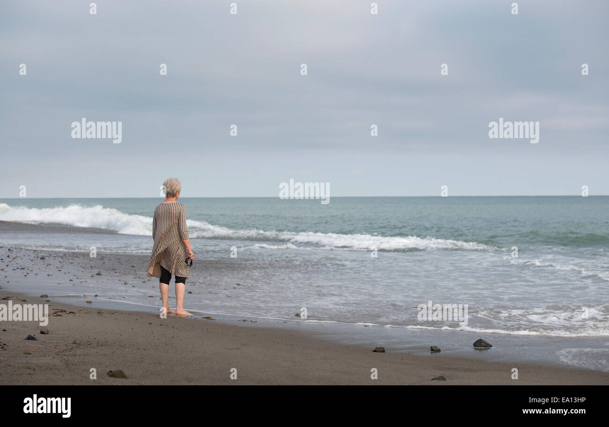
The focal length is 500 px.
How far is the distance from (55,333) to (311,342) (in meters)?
3.18

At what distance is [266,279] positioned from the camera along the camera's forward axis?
13609 mm

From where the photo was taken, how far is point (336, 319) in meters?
8.53

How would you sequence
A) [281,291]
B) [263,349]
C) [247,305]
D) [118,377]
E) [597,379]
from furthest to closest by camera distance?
[281,291] > [247,305] > [263,349] > [597,379] > [118,377]

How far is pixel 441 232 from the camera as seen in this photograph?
34188mm

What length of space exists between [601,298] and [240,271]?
937cm

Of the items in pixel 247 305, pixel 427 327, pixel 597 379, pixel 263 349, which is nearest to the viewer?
pixel 597 379

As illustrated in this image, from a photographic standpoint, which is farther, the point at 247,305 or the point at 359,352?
the point at 247,305

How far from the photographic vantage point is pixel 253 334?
23.0 feet

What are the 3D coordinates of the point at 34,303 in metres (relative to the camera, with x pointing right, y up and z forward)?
(-4.56, -1.51, 8.48)

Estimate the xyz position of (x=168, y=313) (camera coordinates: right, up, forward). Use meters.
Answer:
(-2.22, -1.63, 8.20)

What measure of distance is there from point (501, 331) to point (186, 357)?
4.90 m

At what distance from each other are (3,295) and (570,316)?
33.1ft

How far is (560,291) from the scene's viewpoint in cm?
1119

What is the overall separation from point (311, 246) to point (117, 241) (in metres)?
10.0

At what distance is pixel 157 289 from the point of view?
37.7 ft

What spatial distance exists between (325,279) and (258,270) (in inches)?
108

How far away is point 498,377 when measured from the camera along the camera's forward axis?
499cm

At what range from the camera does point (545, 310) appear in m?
9.25

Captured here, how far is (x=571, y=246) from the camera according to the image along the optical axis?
2264 cm

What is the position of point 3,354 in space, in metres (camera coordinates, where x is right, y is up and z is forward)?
(-2.87, -1.34, 4.80)

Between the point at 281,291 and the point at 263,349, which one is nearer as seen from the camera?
the point at 263,349

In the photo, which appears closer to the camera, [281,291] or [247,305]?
[247,305]
